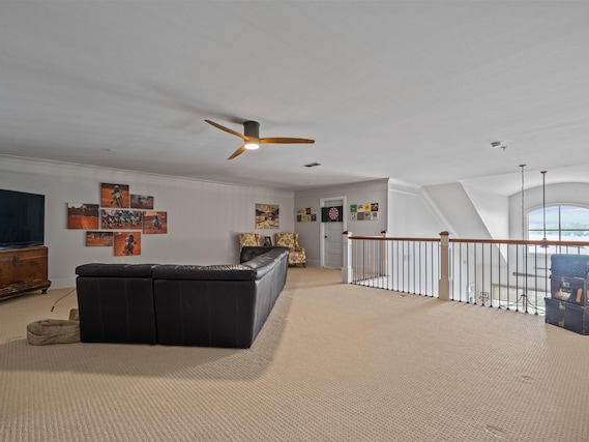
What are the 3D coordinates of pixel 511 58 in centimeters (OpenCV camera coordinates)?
(170, -127, 247)

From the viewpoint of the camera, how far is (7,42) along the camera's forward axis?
222 centimetres

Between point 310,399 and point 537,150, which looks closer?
point 310,399

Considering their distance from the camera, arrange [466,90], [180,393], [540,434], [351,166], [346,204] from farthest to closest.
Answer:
[346,204] → [351,166] → [466,90] → [180,393] → [540,434]

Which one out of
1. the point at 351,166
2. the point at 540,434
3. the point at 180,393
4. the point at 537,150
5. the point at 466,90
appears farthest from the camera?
the point at 351,166

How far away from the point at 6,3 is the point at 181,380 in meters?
2.73

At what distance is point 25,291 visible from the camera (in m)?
5.12

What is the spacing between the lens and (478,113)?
365cm

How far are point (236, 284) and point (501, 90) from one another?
3170 mm

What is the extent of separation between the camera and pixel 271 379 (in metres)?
2.44

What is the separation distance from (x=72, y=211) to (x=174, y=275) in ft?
15.8

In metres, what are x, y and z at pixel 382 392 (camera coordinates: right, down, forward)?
(0.63, 1.23, 2.25)

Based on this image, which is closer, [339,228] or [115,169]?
[115,169]

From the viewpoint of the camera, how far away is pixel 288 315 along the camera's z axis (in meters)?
4.26

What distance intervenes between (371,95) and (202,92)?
1.69 metres

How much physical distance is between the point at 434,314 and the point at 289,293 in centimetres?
242

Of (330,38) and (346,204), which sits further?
(346,204)

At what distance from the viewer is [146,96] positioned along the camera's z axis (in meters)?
3.16

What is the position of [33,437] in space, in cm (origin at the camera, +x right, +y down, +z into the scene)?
(-147, 122, 174)

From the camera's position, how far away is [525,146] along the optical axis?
502 centimetres

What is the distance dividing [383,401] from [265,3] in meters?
2.66

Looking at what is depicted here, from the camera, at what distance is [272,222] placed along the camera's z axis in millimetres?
9906

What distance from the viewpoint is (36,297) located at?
5.37 meters
